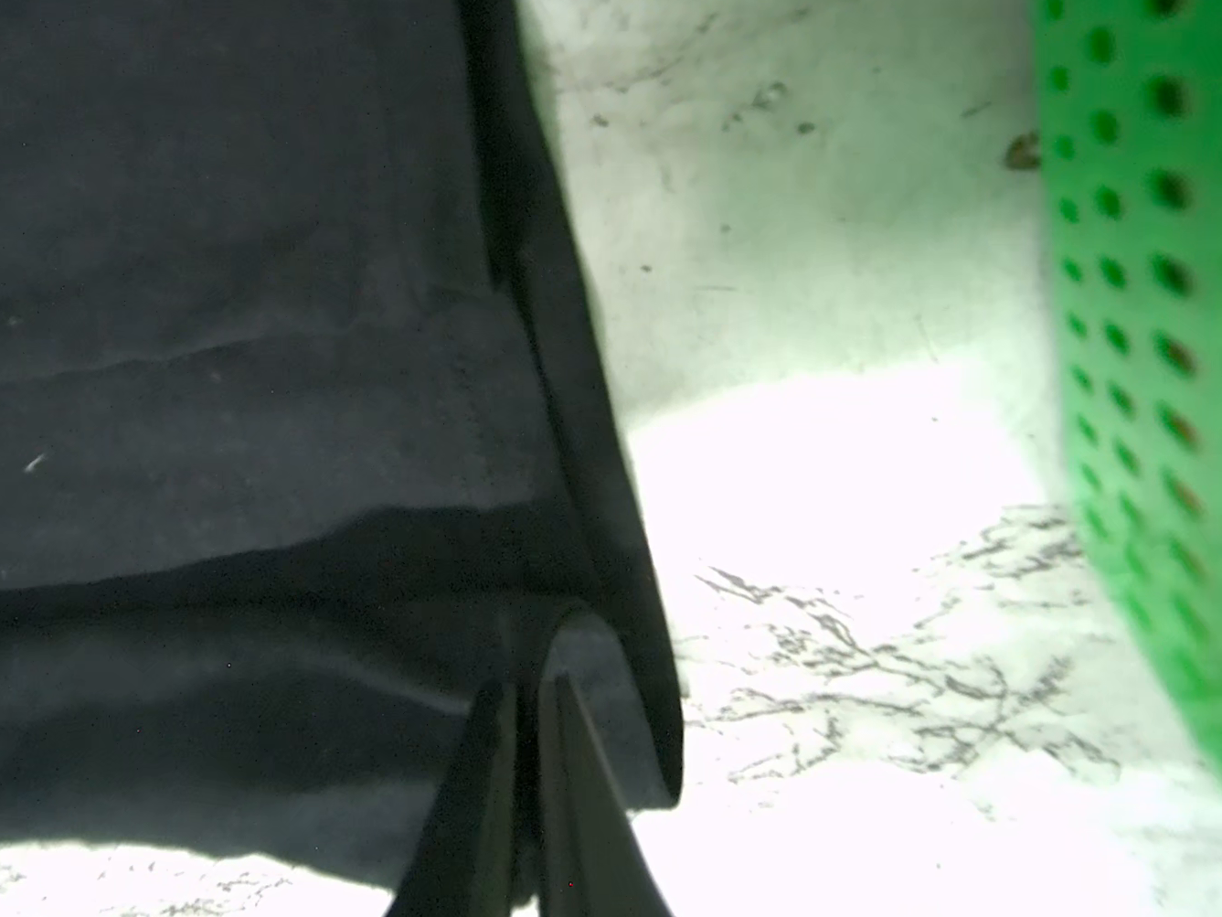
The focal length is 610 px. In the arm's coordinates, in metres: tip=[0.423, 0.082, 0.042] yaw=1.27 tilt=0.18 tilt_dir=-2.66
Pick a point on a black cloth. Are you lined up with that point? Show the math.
Black cloth: at (154, 472)
Spot straight below the gripper: (558, 571)
Gap right in the image ≈ -0.084 m
Gap up in the image ≈ 0.018 m
Image right, in the arm's axes = (cos(yaw), sin(yaw)) = (cos(1.27), sin(1.27)) = (0.296, 0.955)
Image up, in the arm's axes = (-sin(yaw), cos(yaw)) = (-0.955, 0.296)
Move = gap right * image right + gap up * image up = -0.084 * (0.296, 0.955) + 0.018 * (-0.955, 0.296) = (-0.042, -0.075) m
Goal = tip + move = (0.423, 0.082) + (-0.042, -0.075) = (0.381, 0.007) m
Distance to move = sqrt((-0.042)^2 + (-0.075)^2) = 0.086 m
Lined up (within 0.02 m)? 0.086 >= 0.02, so no
